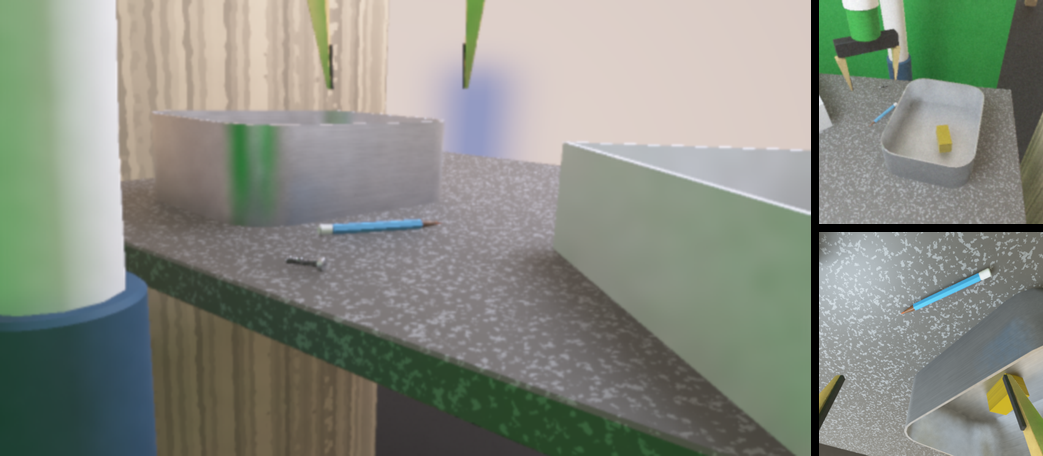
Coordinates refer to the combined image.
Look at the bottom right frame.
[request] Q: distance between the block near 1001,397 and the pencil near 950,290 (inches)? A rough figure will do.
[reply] 7 in
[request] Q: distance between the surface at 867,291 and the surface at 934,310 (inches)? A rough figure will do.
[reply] 3 in
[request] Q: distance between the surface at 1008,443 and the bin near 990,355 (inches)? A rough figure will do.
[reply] 10 in
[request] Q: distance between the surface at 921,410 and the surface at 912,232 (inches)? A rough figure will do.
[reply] 8 in
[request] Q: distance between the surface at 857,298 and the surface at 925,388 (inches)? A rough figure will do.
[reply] 6 in
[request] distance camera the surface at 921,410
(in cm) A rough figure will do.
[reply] 23 cm
